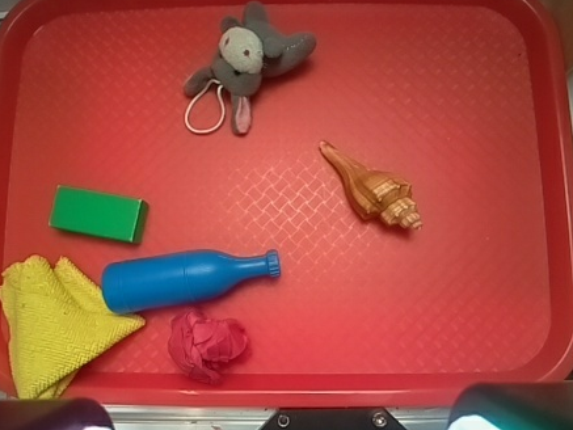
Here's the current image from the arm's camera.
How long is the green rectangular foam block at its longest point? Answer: 7.0 centimeters
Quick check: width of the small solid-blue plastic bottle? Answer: 3.5 centimeters
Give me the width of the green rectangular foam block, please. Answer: 3.4 centimeters
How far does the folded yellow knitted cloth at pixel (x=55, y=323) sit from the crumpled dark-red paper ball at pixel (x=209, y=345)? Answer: 11.2 centimeters
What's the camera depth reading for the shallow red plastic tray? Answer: 31.1 centimeters
